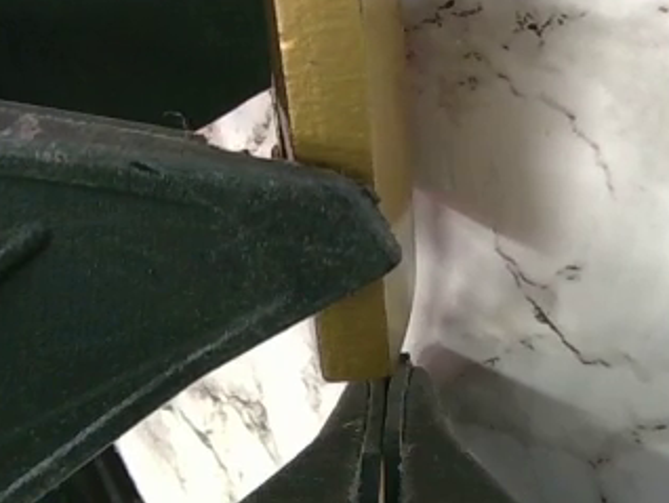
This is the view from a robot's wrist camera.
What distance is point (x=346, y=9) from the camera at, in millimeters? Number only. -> 84
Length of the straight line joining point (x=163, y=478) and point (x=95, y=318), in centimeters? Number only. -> 26.6
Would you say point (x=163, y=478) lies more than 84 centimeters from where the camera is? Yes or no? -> no
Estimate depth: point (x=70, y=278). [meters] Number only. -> 0.091
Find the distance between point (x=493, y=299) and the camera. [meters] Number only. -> 0.134
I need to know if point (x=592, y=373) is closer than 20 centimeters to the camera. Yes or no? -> yes
